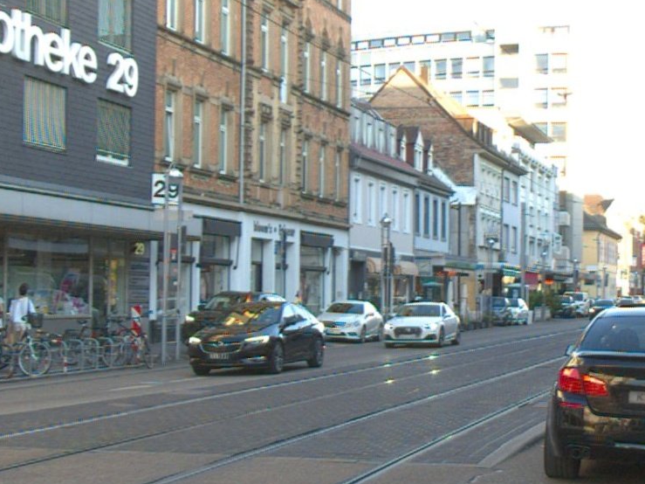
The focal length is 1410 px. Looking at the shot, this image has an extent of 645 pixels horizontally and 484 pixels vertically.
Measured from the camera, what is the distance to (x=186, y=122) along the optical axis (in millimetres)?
44362

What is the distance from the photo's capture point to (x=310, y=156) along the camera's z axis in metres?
56.9

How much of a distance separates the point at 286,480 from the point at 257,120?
39.1 m

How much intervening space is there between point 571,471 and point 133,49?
3117cm

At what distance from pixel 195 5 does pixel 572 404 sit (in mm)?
35669

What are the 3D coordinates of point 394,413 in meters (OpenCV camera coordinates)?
(0.94, 2.12, 18.19)

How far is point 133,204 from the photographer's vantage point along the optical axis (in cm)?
3676

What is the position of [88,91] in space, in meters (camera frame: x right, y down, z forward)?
(-6.19, -3.79, 37.70)

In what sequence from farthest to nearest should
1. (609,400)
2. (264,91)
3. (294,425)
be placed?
(264,91) → (294,425) → (609,400)

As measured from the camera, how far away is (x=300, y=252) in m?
54.7

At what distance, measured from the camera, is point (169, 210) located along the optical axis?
3899 cm

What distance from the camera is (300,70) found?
5465 cm

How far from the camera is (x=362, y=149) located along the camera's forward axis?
212ft

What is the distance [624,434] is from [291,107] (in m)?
43.7

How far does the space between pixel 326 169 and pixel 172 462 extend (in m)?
46.6

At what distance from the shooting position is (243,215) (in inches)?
1930

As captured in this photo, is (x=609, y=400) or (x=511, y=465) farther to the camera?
(x=511, y=465)

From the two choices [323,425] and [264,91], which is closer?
[323,425]

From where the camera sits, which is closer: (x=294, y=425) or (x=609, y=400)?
(x=609, y=400)

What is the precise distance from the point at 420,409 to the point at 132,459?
6.76m

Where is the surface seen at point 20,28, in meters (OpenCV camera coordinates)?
(-7.18, -4.84, 33.94)

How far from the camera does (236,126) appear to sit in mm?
48640

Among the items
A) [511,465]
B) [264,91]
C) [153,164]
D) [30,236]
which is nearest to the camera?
[511,465]
